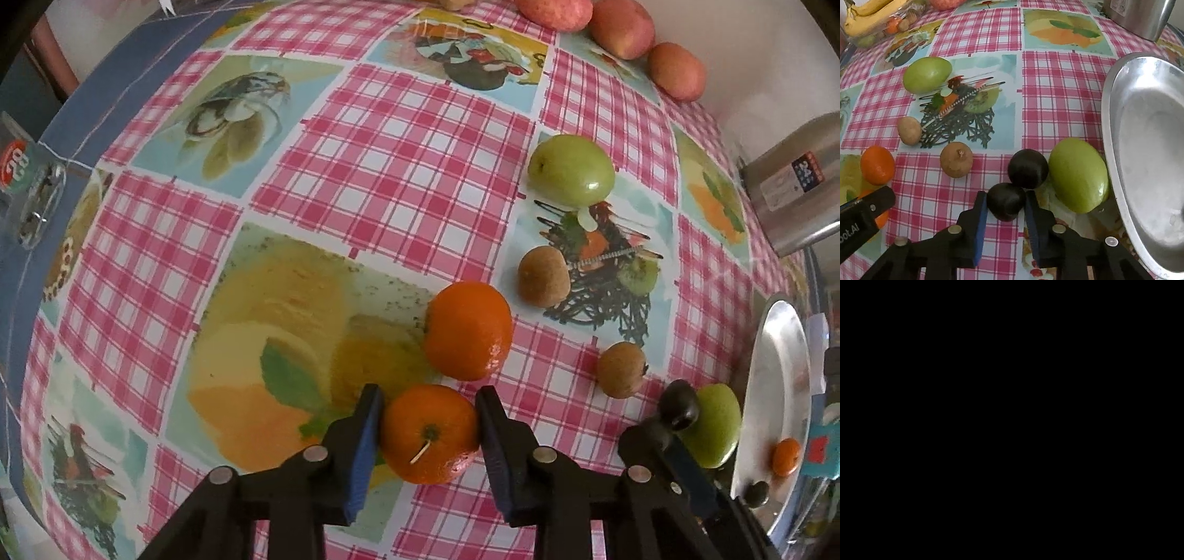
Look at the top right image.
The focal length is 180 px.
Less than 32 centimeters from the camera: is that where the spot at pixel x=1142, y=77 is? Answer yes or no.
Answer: yes
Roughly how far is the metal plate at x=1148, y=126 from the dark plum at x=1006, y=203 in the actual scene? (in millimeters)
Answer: 158 millimeters
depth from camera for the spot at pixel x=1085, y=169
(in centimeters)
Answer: 9.7 centimeters
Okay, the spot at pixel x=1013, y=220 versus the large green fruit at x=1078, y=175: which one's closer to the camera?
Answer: the large green fruit at x=1078, y=175
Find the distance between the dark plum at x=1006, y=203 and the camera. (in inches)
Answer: 4.2 inches
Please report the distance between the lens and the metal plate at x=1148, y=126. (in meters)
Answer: 0.141 meters
